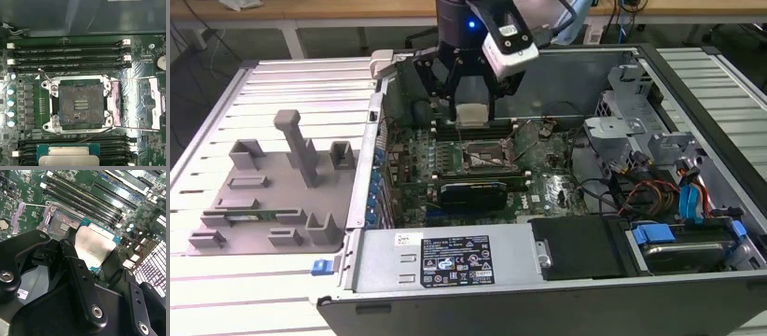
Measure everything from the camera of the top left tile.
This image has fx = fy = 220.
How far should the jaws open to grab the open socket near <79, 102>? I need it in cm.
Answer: 9.2 centimeters
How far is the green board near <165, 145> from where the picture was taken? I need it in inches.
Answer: 11.3 inches
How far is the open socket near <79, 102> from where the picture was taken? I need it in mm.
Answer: 282 millimeters
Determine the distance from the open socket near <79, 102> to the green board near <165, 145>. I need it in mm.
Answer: 130 millimeters
